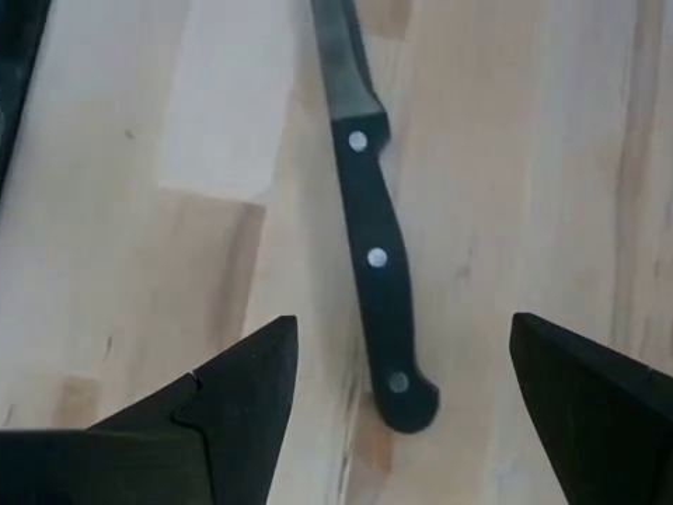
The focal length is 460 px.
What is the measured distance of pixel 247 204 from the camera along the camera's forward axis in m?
0.164

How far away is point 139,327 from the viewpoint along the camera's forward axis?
0.162 metres

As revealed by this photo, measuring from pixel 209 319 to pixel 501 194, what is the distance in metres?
0.111

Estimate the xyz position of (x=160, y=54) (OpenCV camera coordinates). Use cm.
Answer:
(-6.5, -7.4, 17.4)

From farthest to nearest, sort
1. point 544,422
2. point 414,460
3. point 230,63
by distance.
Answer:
point 230,63 > point 414,460 > point 544,422

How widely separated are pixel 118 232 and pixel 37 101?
0.196 feet

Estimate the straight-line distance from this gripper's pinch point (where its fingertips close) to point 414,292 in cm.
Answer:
4.9

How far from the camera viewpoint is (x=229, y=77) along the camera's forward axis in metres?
0.171

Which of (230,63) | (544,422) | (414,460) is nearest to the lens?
(544,422)

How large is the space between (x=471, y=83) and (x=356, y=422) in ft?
0.418

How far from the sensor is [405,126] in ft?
0.535

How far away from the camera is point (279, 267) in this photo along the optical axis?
0.161m

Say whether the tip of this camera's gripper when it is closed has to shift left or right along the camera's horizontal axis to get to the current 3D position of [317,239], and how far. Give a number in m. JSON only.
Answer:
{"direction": "left", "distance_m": 0.025}

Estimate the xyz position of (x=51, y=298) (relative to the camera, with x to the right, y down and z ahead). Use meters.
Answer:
(-0.100, 0.016, 0.166)

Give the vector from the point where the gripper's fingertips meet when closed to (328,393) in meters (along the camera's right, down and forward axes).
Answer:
(-0.021, 0.029, 0.046)

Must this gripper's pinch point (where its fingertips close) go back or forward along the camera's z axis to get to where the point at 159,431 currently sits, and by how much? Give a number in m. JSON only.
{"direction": "back", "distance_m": 0.050}

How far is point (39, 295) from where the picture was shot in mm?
166

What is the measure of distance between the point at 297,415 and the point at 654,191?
0.148 m

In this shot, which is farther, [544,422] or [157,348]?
[157,348]

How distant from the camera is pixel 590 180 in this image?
155mm

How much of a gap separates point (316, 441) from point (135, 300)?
0.261ft

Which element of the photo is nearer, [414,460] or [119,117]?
[414,460]

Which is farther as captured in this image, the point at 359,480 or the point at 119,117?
the point at 119,117

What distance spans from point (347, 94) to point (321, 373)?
0.098 metres

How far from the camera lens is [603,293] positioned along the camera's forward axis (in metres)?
0.150

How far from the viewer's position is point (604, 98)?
0.158 meters

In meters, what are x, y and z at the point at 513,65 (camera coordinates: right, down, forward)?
(0.066, -0.069, 0.162)
